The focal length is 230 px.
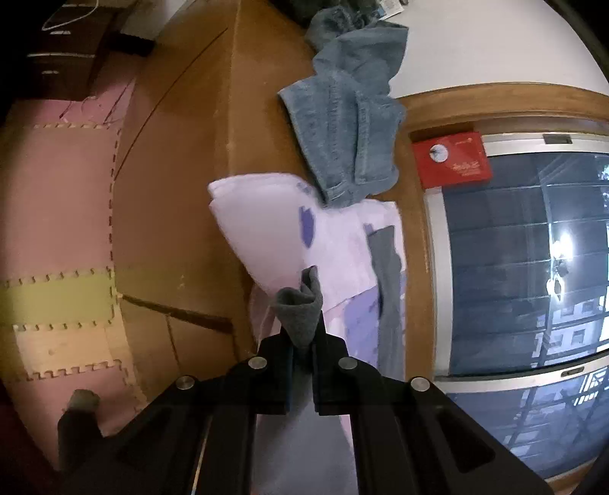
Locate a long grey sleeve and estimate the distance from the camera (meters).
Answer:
(386, 267), 0.385 meters

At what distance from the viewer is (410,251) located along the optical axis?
49.2 centimetres

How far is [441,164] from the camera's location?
1.529 ft

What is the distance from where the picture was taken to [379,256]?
0.363 meters

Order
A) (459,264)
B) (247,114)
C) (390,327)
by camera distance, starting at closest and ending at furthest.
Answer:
(247,114) < (390,327) < (459,264)

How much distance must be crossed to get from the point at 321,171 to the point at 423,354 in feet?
1.657

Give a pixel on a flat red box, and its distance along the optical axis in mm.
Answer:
(451, 160), 450 mm

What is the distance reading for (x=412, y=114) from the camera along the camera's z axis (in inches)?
17.80

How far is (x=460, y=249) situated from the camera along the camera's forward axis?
0.550 metres

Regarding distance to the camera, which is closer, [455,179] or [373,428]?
[373,428]

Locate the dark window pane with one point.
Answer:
(514,259)

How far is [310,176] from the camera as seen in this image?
23.6 centimetres

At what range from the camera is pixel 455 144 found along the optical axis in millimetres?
437

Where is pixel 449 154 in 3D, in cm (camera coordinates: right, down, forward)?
(35.6, -24.8, 45.1)

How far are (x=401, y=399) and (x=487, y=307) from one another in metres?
0.671

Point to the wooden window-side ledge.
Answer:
(183, 183)

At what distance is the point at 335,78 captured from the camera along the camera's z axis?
225 mm

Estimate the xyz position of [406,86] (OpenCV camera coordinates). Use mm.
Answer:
(266, -439, 443)

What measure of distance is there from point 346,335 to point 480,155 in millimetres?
520

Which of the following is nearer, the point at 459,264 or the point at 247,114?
the point at 247,114

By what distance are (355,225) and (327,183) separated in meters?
0.096
